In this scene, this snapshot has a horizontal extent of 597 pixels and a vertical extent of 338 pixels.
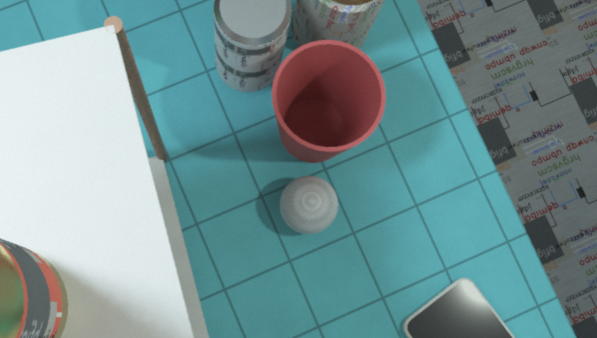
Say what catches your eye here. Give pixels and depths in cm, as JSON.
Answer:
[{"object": "can", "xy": [251, 29], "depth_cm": 60.5}, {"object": "ball", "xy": [308, 204], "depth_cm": 67.9}, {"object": "cup", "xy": [326, 99], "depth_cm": 73.1}]

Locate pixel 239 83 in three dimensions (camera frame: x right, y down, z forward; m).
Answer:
(-0.047, -0.067, 0.708)

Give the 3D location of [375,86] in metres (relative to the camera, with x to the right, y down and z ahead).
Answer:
(0.054, -0.058, 0.637)

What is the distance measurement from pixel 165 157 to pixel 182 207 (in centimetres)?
4.2

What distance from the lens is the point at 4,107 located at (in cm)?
38.9

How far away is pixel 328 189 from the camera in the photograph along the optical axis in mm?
690

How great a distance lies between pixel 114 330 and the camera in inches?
14.83

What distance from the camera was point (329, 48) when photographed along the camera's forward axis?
0.637 meters

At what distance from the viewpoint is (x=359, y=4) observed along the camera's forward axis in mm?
612

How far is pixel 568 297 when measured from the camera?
1.363 metres

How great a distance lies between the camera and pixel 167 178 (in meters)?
0.707

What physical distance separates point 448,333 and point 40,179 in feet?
1.360

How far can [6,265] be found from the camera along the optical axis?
0.281 m
